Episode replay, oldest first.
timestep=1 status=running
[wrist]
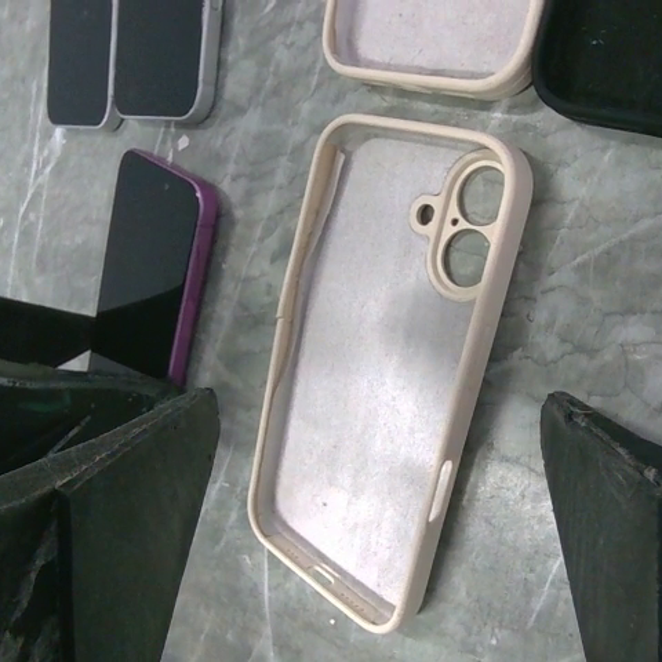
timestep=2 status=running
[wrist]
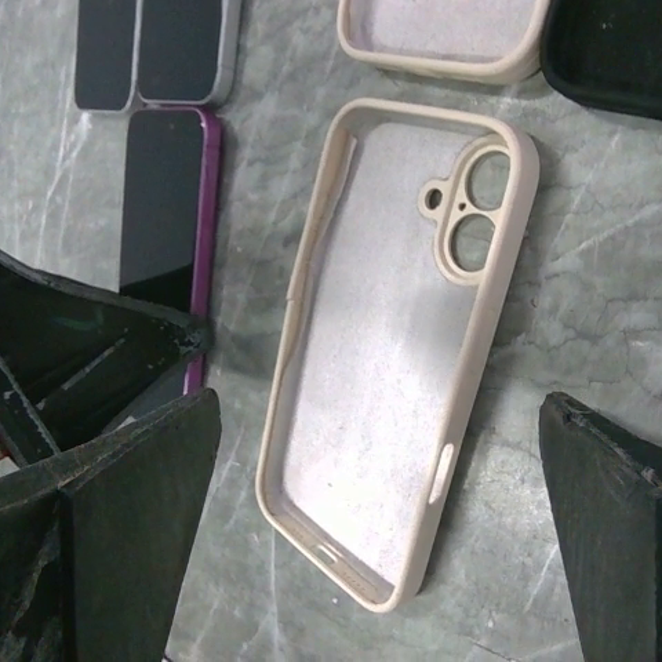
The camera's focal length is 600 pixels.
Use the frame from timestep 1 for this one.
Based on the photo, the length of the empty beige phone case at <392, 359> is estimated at 152 mm.
